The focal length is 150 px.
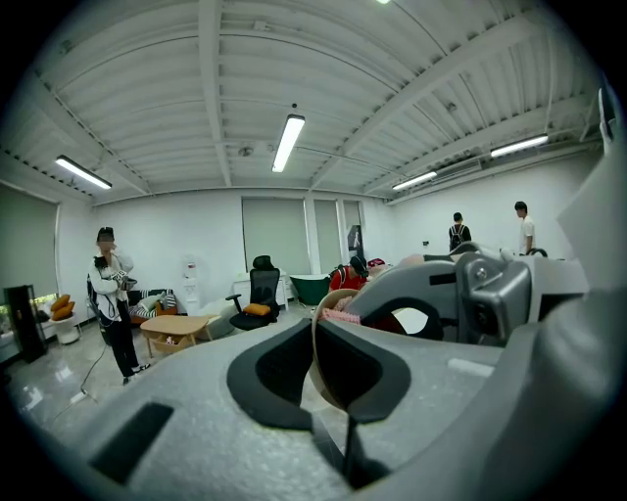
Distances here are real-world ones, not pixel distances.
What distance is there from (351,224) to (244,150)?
11.423ft

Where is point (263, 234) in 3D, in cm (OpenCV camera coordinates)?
(-116.6, -24.9, 330.8)

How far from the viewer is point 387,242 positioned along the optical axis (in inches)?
184.65

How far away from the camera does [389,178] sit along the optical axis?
131.02 inches

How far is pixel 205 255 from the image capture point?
266.9 centimetres

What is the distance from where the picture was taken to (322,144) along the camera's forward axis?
2167mm

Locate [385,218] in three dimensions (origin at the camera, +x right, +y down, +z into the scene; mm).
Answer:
(2476, -912, 4770)

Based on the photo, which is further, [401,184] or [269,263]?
[401,184]

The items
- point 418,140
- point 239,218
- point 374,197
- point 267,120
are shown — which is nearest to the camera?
point 267,120

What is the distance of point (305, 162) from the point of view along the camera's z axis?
2.717 m

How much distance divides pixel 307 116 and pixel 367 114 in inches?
31.90

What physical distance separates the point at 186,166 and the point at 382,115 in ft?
10.449

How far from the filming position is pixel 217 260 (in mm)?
2777

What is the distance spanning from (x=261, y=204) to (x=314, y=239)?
5.121 ft

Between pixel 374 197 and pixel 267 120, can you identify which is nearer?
pixel 267 120

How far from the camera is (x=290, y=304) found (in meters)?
3.096

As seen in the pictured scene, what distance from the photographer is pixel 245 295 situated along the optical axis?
8.224 ft

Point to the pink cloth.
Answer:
[339,317]
